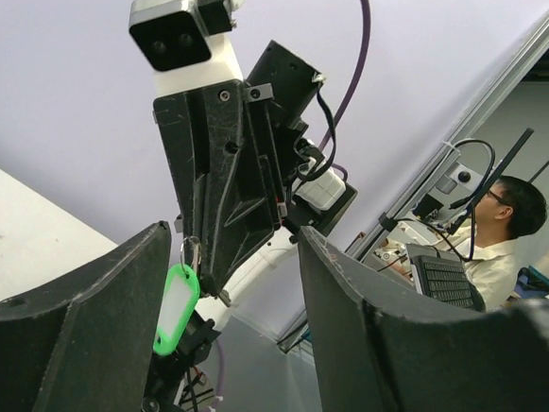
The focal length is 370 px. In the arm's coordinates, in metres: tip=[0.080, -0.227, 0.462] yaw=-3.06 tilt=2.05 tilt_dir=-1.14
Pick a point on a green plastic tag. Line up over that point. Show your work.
Green plastic tag: at (182, 288)
Spot straight below the gripper: (175, 310)
Error right in the image ≈ -0.001 m
Error up in the image ≈ 0.007 m
Image right, in the arm's axes = (cos(yaw), sin(yaw)) = (cos(-3.06), sin(-3.06)) = (-0.997, -0.082)
Image up, in the arm's axes = (-sin(yaw), cos(yaw)) = (0.082, -0.997)
Move = error right × image right + error up × image up = -0.001 × (-0.997, -0.082) + 0.007 × (0.082, -0.997) = (0.002, -0.007) m
Goal = tip + move = (0.080, -0.227) + (0.002, -0.007) = (0.082, -0.234) m
Distance to move = √(0.002² + (-0.007)²) = 0.007 m
Lined up before moving (within 0.02 m)? 0.007 < 0.02, so yes
